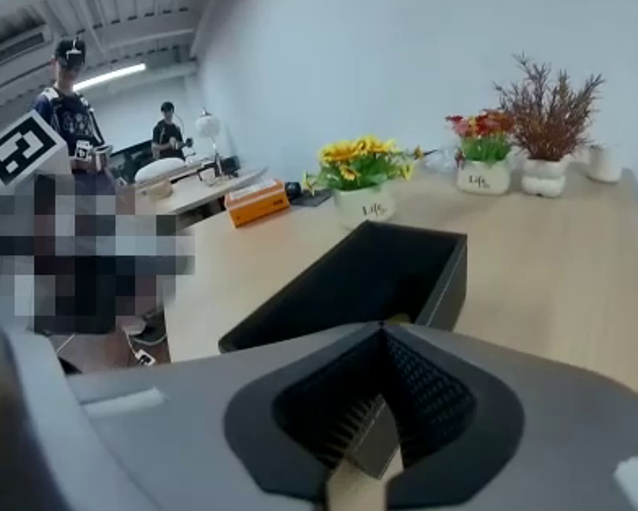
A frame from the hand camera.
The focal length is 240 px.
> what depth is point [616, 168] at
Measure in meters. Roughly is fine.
About 0.27 m from the camera.
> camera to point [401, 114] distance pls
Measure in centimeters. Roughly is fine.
That's 87 cm.
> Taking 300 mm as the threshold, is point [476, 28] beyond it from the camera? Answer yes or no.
Yes
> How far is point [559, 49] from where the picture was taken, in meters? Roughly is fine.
It's about 0.31 m away.
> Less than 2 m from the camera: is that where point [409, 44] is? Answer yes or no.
Yes
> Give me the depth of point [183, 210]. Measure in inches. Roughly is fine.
It's about 41 in away.
